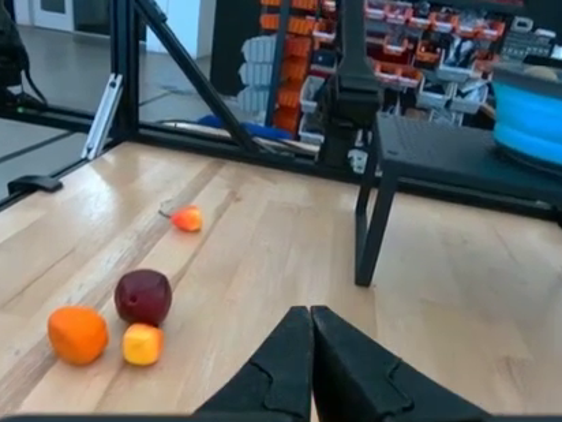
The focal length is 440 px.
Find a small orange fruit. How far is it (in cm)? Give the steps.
Position in the image: (78, 335)
Edge pixels: (48, 335), (108, 335)
Apparent size = 108 - 48 = 60 px
Real size ~ 4.0 cm
Depth = focal length * real size / apparent size = 440 * 4.0 / 60 = 29.3 cm
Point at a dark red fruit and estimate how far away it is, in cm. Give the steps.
Position in the image: (142, 295)
Edge pixels: (115, 297), (171, 297)
Apparent size = 171 - 115 = 56 px
Real size ~ 4.2 cm
Depth = focal length * real size / apparent size = 440 * 4.2 / 56 = 33.0 cm
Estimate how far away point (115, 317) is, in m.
0.367
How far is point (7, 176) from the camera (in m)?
2.491
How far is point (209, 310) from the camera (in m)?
0.393
